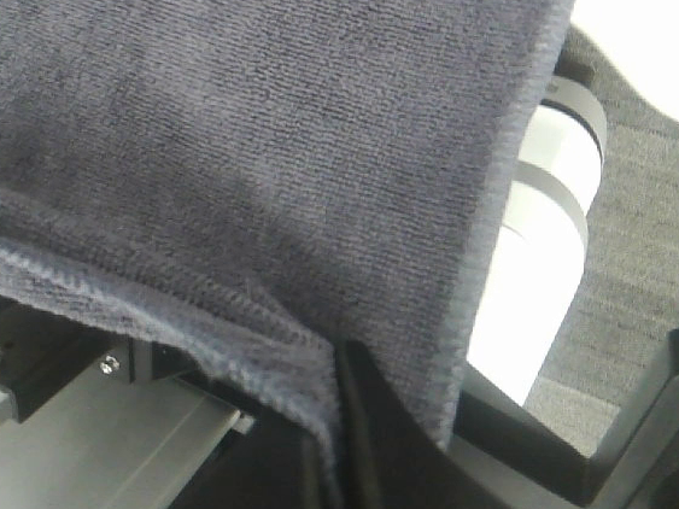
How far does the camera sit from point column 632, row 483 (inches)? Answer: It's about 7.9 in away.
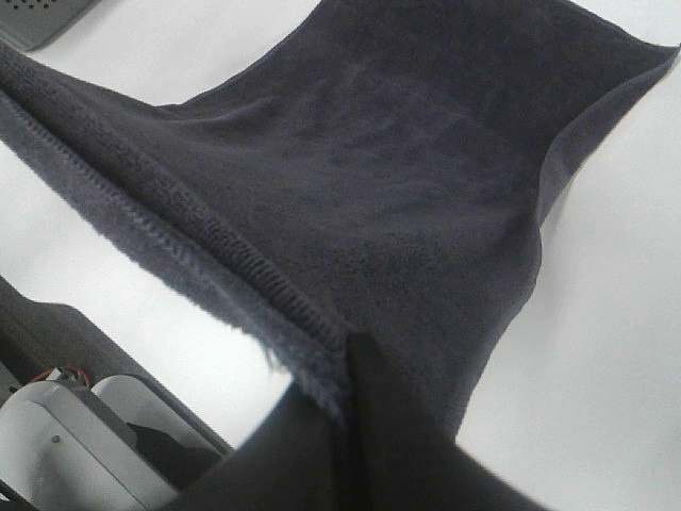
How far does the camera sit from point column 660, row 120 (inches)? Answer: It's about 17.8 in away.
